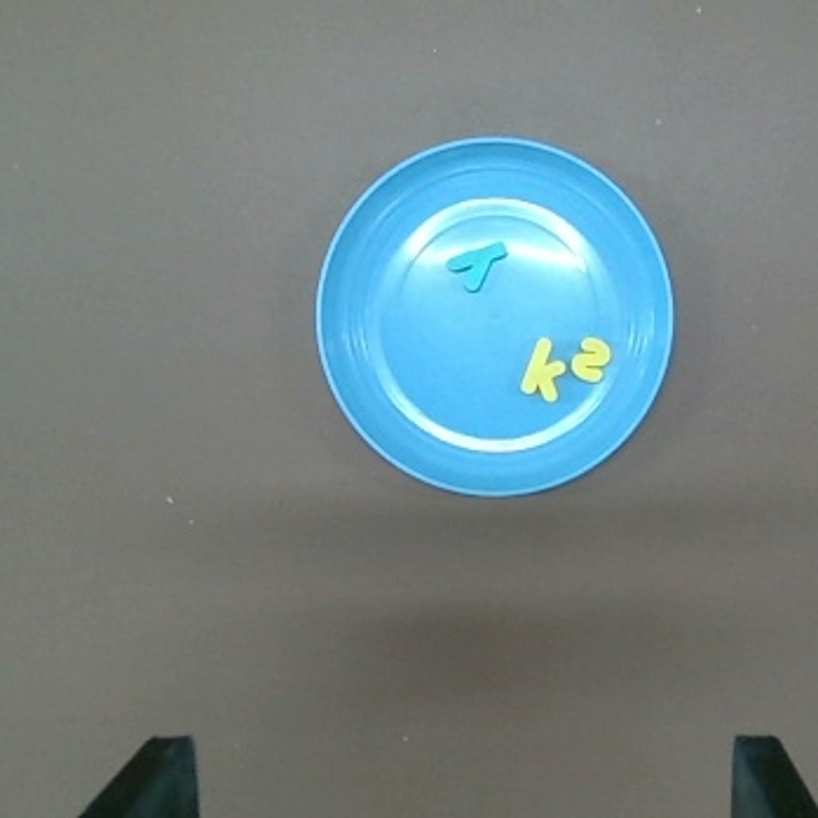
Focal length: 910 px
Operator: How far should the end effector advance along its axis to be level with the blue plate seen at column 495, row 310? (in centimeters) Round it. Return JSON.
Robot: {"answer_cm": 37}
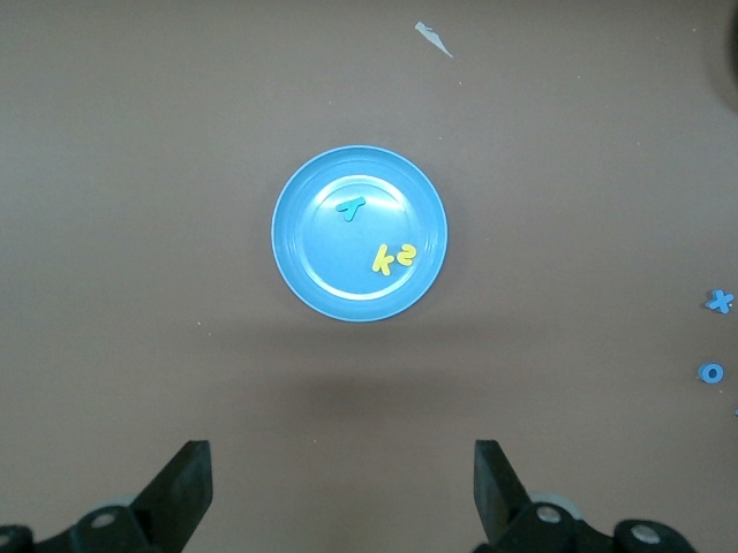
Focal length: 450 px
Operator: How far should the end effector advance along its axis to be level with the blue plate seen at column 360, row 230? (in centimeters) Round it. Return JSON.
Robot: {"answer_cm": 37}
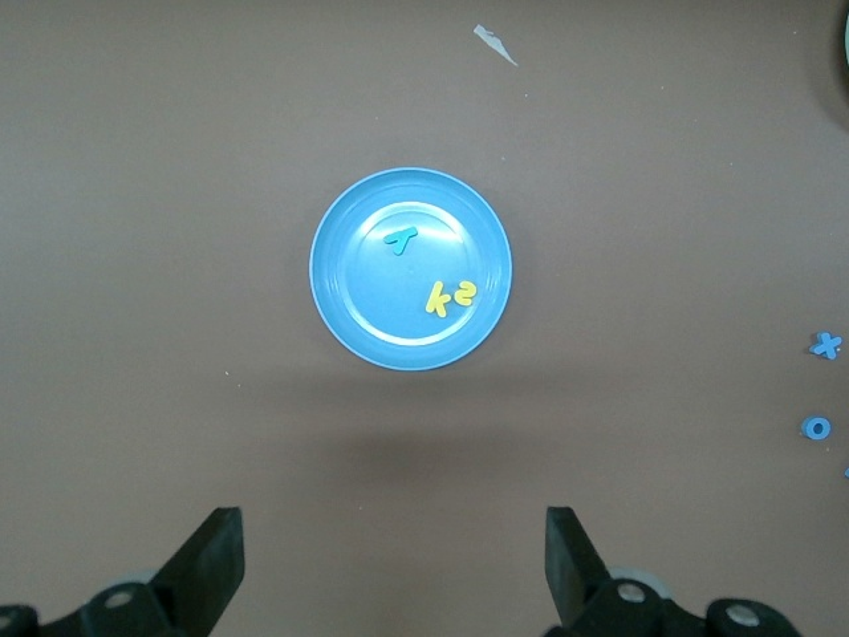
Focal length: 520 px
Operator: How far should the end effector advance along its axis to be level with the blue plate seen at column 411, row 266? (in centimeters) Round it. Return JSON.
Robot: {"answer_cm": 37}
